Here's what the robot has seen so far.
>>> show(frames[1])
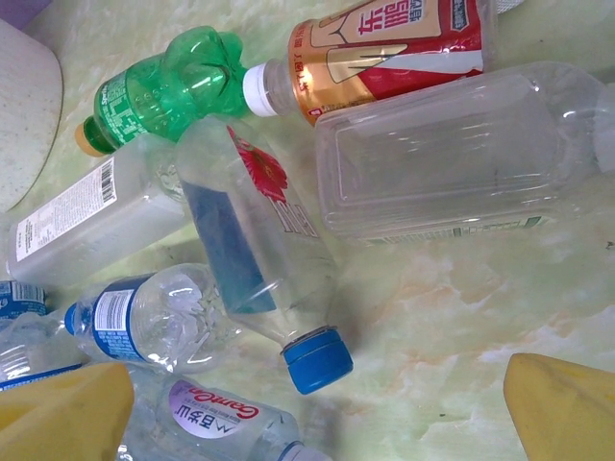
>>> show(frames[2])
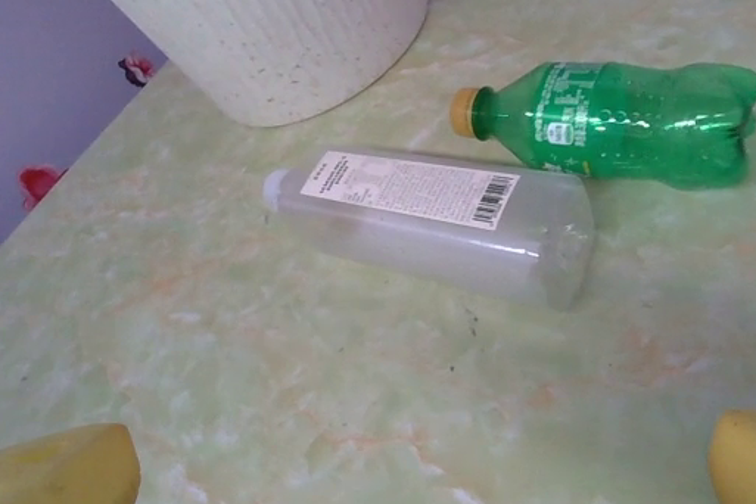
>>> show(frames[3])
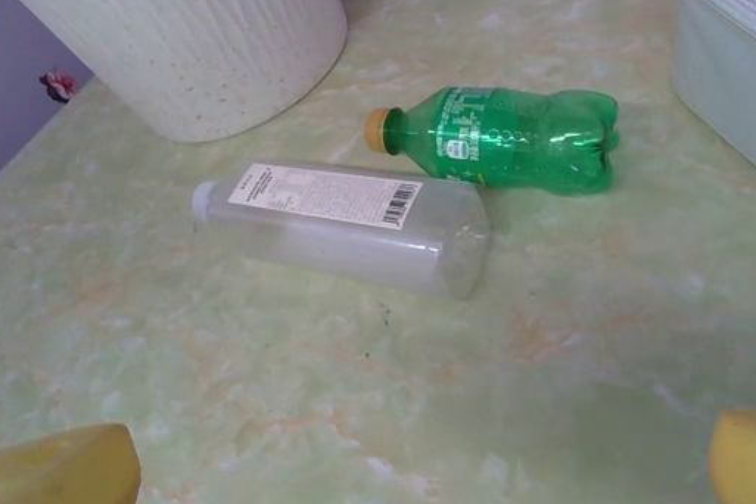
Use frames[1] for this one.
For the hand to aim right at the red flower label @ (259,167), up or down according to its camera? up
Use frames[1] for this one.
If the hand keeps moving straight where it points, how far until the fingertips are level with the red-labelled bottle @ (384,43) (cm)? ~11.0 centimeters
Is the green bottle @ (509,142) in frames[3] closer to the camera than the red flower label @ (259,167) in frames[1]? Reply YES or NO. NO
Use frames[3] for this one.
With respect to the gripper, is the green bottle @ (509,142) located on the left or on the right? right
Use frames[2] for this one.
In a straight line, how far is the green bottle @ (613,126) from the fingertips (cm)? ~21.7 centimeters
